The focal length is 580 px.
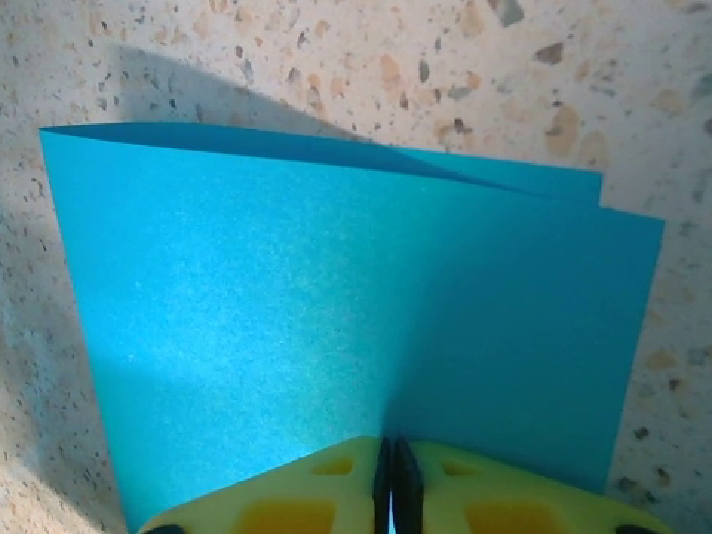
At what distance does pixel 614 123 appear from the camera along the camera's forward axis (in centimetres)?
6.0

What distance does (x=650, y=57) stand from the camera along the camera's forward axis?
2.22 inches

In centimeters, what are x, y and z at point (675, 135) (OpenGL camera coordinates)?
(3.3, 1.3, -5.7)

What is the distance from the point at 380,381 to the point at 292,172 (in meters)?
0.033

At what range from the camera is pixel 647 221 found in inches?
2.40

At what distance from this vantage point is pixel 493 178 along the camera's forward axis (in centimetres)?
7.0

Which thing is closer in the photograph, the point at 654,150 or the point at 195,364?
the point at 654,150

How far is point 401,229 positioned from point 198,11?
2.00 inches

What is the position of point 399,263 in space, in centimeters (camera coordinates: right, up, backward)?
(0.6, 0.1, -7.8)

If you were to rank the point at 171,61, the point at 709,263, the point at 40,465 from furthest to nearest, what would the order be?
1. the point at 40,465
2. the point at 171,61
3. the point at 709,263

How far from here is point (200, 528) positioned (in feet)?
0.209

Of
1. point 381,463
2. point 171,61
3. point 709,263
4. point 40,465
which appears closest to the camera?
point 709,263

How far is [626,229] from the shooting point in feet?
0.204

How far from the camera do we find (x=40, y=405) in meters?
0.177

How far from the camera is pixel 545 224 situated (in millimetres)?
67

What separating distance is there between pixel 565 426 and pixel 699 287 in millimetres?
25

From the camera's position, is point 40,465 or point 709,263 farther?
point 40,465

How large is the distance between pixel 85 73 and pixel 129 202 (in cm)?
3.7

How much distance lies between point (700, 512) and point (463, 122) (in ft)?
0.178

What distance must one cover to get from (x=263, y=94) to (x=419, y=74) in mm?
28

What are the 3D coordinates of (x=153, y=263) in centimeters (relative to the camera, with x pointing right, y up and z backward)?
(-3.5, 0.1, -10.2)

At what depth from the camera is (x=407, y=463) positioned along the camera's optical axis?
0.079 metres

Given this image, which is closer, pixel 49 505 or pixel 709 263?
pixel 709 263
